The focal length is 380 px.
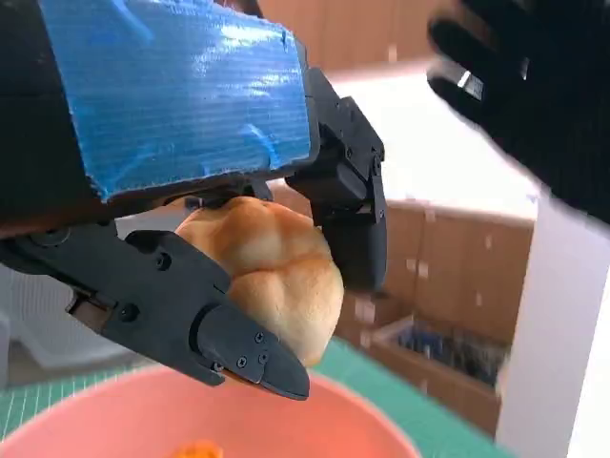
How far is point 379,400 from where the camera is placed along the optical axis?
399 millimetres

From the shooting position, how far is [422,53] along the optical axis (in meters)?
1.724

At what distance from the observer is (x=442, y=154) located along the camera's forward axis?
1.962m

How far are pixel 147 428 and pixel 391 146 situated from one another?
84.74 inches

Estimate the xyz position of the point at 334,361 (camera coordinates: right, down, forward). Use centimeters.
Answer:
(3.9, 16.6, 47.9)

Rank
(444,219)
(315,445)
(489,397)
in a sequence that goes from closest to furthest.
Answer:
(315,445) → (489,397) → (444,219)

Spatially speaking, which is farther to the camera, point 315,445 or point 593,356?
point 593,356

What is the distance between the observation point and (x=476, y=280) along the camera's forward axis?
1.598m

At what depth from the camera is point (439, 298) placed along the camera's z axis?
1.714m

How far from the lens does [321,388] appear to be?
25.2cm

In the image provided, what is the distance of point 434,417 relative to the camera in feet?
1.232

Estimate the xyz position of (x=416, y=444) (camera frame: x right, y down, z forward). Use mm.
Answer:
(102, 191, 333)

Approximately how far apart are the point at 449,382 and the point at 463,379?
0.050 metres

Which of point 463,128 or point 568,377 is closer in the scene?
point 568,377

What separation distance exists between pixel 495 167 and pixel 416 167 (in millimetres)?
431

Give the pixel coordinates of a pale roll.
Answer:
(271, 271)

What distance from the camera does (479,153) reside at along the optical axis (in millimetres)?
1816

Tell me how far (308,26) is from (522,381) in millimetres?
2143
